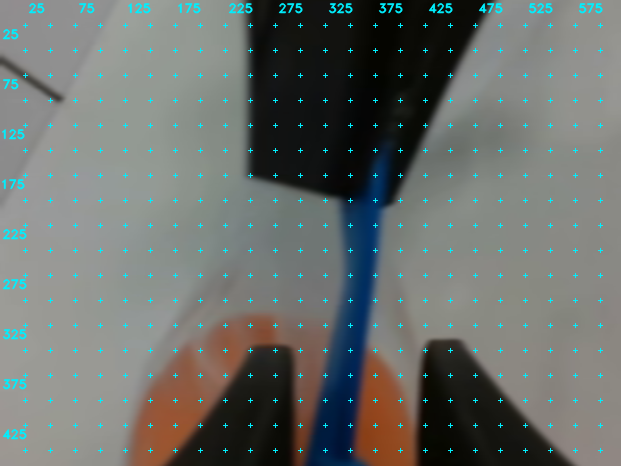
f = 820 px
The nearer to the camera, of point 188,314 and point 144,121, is point 188,314.
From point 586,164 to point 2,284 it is 12 in.
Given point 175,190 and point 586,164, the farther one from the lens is point 175,190.
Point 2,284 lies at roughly 17 in from the camera.
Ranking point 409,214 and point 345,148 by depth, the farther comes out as point 409,214.
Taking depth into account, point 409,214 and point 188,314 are 4 in apart.
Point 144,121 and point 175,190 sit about 2 in from each other.
